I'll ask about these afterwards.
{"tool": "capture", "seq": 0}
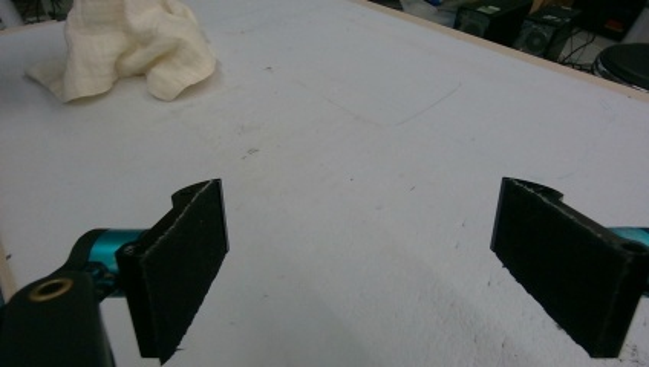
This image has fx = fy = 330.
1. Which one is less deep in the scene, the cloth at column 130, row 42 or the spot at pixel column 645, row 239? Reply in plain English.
Comparing the cloth at column 130, row 42 and the spot at pixel column 645, row 239, the smaller distance from the camera belongs to the spot at pixel column 645, row 239.
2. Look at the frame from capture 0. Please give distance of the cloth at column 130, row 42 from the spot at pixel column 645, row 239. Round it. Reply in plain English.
The direct distance between the cloth at column 130, row 42 and the spot at pixel column 645, row 239 works out to 15 inches.
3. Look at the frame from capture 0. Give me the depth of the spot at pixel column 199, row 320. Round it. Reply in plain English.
The camera sees the spot at pixel column 199, row 320 at a depth of 7 inches.
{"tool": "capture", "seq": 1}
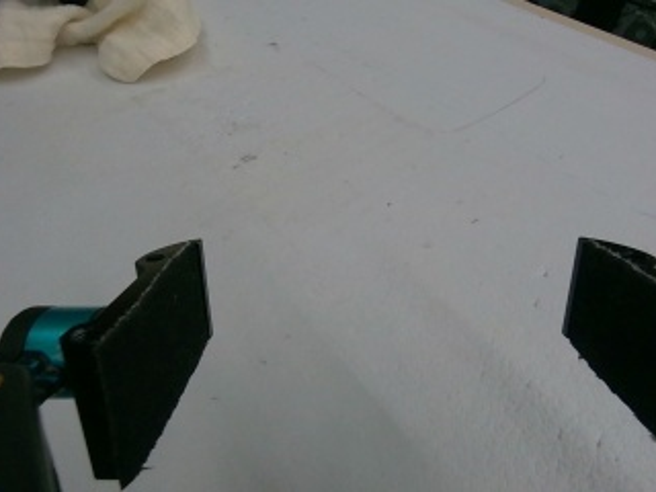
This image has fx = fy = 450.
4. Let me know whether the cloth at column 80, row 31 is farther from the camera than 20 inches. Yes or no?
No.
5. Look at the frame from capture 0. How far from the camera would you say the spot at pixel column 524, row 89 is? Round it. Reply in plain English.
The distance from the camera to the spot at pixel column 524, row 89 is 14 inches.
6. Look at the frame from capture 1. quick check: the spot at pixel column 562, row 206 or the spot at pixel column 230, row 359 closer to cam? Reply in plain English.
Of the spot at pixel column 230, row 359 and the spot at pixel column 562, row 206, the one nearer the lens is the spot at pixel column 230, row 359.
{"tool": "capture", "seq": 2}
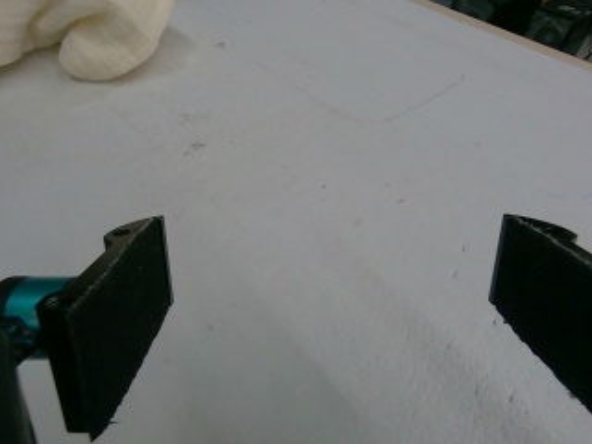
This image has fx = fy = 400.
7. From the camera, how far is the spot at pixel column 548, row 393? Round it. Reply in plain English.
The distance from the camera to the spot at pixel column 548, row 393 is 6 inches.
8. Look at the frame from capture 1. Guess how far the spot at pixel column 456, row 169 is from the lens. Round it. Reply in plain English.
From where the picture was taken, the spot at pixel column 456, row 169 is about 10 inches away.
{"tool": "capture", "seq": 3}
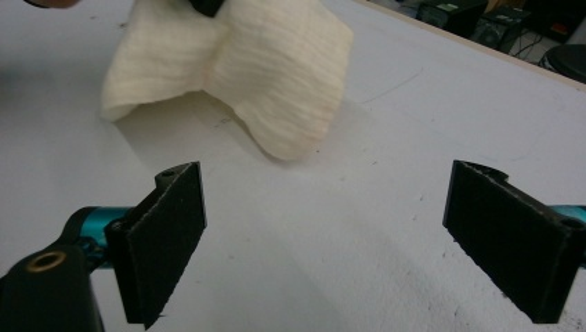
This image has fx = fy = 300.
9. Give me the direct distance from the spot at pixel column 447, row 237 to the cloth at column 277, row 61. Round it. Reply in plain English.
The estimated distance from the cloth at column 277, row 61 to the spot at pixel column 447, row 237 is 6 inches.
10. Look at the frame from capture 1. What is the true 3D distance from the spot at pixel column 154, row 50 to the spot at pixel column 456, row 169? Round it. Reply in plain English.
Between the spot at pixel column 154, row 50 and the spot at pixel column 456, row 169, the distance is 9 inches.
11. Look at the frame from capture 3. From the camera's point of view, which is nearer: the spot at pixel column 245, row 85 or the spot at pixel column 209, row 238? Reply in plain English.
Between the spot at pixel column 245, row 85 and the spot at pixel column 209, row 238, the one that comes first in depth is the spot at pixel column 209, row 238.
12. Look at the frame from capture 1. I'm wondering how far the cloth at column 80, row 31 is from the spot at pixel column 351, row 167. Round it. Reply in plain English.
Between the spot at pixel column 351, row 167 and the cloth at column 80, row 31, the distance is 9 inches.
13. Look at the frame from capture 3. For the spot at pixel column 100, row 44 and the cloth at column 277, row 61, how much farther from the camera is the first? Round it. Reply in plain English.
How much farther the spot at pixel column 100, row 44 is than the cloth at column 277, row 61 from the camera: 5 inches.
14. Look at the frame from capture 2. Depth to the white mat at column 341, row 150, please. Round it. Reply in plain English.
From the lens, the white mat at column 341, row 150 is about 10 inches away.
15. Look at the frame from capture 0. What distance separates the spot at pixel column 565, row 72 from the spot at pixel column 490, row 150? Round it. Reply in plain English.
The real-world distance between the spot at pixel column 565, row 72 and the spot at pixel column 490, row 150 is approximately 8 inches.
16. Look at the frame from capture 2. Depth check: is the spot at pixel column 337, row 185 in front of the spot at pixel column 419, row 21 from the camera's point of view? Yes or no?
Yes.
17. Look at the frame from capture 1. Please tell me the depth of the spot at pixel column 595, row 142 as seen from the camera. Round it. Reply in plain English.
The spot at pixel column 595, row 142 sits 11 inches from the camera.
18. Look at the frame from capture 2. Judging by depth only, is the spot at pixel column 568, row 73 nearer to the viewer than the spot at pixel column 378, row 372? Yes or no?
No.
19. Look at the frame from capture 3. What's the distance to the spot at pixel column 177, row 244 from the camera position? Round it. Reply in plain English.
The range from the camera to the spot at pixel column 177, row 244 is 3 inches.
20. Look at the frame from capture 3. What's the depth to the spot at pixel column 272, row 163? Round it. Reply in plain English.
Measured from the camera, the spot at pixel column 272, row 163 is 9 inches away.
